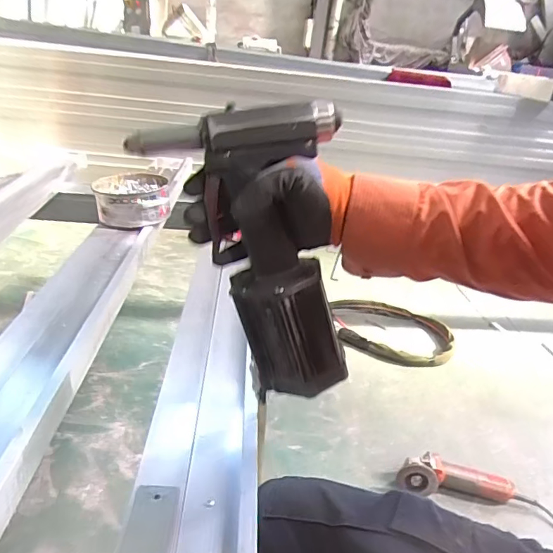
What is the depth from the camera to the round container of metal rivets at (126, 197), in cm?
103.5
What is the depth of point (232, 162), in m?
0.39
